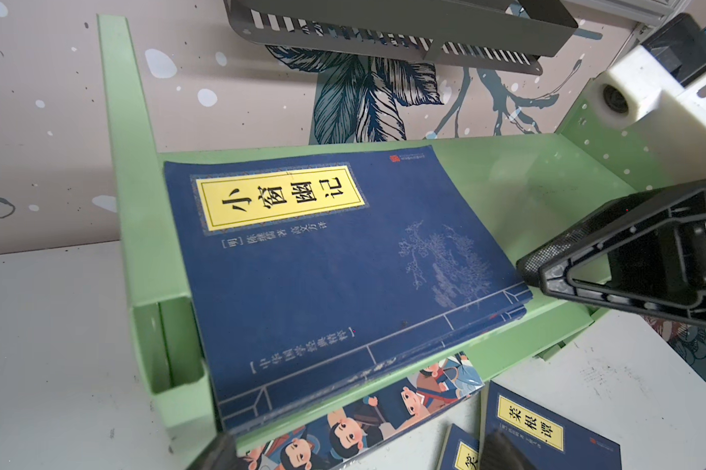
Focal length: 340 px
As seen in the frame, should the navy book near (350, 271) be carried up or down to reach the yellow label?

up

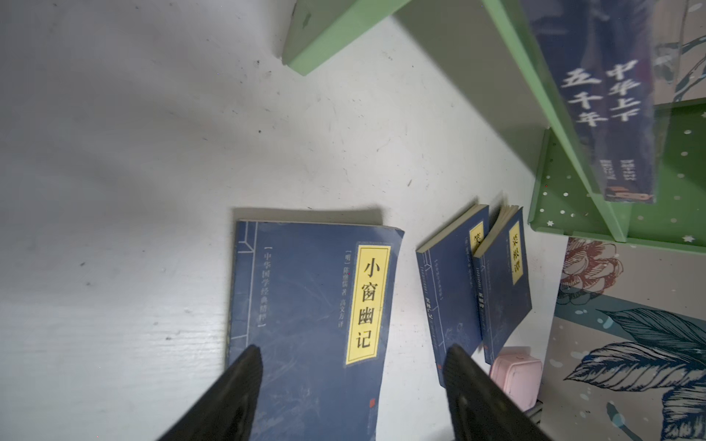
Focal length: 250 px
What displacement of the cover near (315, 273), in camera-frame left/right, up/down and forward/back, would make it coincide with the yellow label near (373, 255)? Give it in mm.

44 right / 9 up / 25 forward

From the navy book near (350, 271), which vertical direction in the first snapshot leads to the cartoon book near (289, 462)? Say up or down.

down

